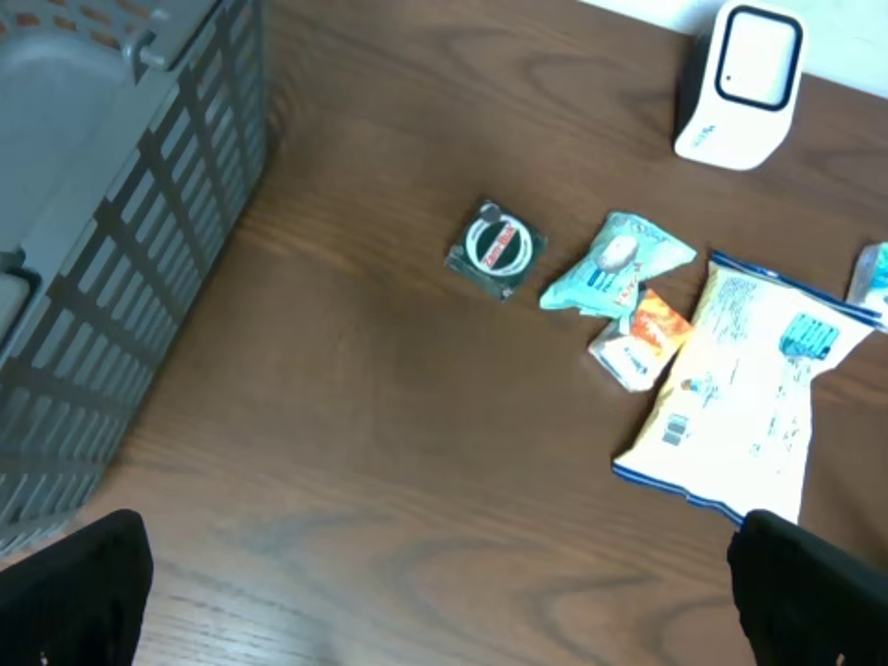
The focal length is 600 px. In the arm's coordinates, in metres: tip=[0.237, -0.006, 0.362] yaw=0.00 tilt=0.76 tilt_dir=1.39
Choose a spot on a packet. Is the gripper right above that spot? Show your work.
Packet: pixel (720, 450)
Spot straight below the gripper: (348, 519)
Error right in the image ≈ 0.266 m
Error up in the image ≈ 0.051 m
Image right, in the arm's axes = (cos(yaw), sin(yaw)) = (cos(0.00), sin(0.00)) = (1.000, 0.000)
Image up, in the arm's axes = (-sin(yaw), cos(yaw)) = (0.000, 1.000)
Move = error right × image right + error up × image up = 0.266 × (1.000, 0.000) + 0.051 × (0.000, 1.000) = (0.266, 0.051) m
Goal = tip + move = (0.237, -0.006) + (0.266, 0.051) = (0.503, 0.045) m
Distance to move = √(0.266² + 0.051²) = 0.271 m
Lined up (within 0.02 m)? 0.271 ≥ 0.02, so no
